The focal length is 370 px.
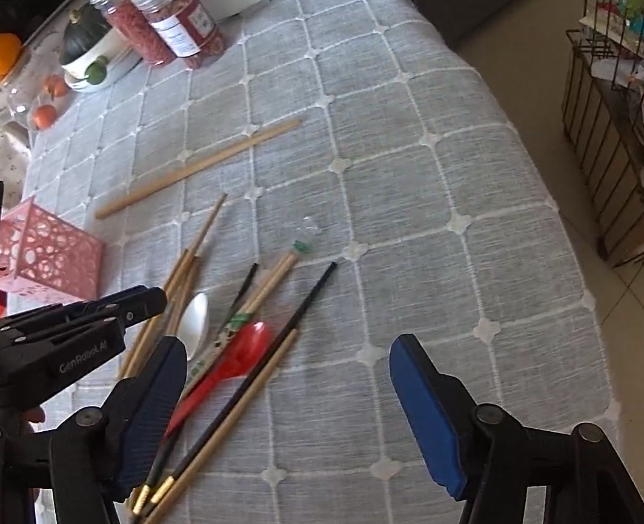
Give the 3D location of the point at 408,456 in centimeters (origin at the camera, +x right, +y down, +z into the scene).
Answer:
(5.1, 11.3, 19.2)

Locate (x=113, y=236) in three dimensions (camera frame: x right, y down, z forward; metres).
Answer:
(-0.207, -0.024, 0.330)

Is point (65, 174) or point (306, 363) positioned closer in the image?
point (306, 363)

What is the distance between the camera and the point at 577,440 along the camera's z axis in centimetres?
6.0

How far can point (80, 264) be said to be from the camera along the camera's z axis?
299mm

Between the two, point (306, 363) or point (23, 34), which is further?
point (23, 34)

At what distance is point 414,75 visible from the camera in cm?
27.7

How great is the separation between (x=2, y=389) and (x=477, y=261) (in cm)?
25.7

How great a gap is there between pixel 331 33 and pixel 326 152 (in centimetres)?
14.9

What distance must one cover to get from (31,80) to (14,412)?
0.566 m

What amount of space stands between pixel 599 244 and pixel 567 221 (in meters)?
0.064

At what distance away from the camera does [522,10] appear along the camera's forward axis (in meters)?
0.605

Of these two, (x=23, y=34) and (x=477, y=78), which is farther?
(x=23, y=34)

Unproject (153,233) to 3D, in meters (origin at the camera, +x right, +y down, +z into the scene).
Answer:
(-0.152, -0.025, 0.314)

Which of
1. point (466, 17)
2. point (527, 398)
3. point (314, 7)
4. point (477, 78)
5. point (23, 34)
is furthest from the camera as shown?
point (466, 17)

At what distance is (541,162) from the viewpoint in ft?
1.696

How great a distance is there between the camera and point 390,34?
29.5 centimetres

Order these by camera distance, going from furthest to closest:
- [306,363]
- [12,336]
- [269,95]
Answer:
1. [269,95]
2. [306,363]
3. [12,336]

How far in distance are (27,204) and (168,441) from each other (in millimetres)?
230

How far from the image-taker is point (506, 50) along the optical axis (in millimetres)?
589

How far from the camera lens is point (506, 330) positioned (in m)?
0.197

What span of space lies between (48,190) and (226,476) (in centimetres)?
43.2

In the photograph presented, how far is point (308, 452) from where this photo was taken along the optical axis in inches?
8.29
